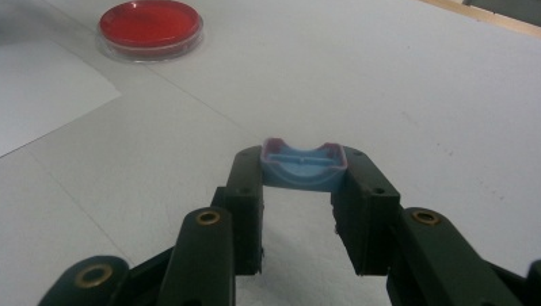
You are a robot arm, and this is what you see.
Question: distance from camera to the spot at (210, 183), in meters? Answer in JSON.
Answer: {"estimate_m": 0.152}

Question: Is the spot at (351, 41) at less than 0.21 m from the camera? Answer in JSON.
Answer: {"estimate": false}

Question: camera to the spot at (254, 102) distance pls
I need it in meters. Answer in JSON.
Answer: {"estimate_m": 0.197}

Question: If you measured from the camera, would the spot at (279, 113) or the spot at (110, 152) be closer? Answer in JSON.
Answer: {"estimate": "spot at (110, 152)"}

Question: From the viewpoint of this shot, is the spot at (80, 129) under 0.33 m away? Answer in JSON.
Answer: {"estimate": true}

